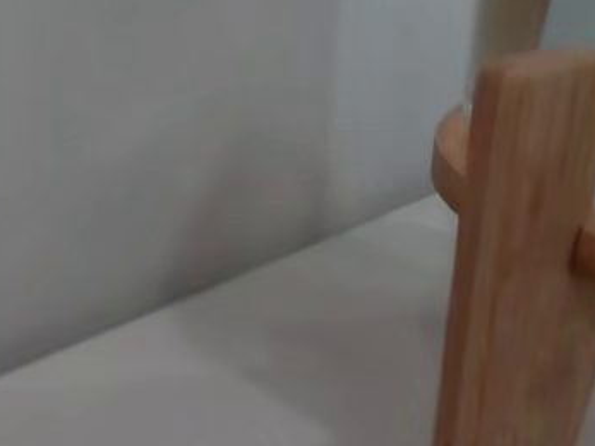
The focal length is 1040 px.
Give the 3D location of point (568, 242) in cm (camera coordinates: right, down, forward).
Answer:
(6.4, 0.5, 24.9)

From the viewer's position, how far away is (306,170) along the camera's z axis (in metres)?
0.480

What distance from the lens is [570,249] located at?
250mm

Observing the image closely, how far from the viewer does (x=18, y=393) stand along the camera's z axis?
0.354 m

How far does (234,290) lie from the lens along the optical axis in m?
0.433

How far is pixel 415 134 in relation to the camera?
1.773ft

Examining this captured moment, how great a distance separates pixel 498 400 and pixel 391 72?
27.9 cm

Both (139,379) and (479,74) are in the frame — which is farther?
(139,379)

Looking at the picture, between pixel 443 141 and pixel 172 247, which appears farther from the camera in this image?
pixel 172 247

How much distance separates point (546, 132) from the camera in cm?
23.1

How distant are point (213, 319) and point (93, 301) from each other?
4.7 centimetres

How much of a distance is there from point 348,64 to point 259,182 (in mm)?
71

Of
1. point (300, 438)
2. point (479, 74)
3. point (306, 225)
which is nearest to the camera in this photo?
point (479, 74)

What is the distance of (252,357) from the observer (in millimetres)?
385

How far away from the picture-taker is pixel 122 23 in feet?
1.223

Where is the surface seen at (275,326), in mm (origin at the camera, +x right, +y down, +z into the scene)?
(-9, 41, 408)

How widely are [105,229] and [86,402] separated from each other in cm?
7.3

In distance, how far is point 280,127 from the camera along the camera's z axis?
457 millimetres

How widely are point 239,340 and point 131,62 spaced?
11.1 cm

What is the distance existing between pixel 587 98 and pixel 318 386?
6.63 inches

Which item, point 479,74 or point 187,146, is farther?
point 187,146

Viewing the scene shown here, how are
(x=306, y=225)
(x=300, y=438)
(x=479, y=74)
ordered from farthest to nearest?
1. (x=306, y=225)
2. (x=300, y=438)
3. (x=479, y=74)

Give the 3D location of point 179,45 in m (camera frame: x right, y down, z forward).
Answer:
(-0.045, -0.067, 0.397)
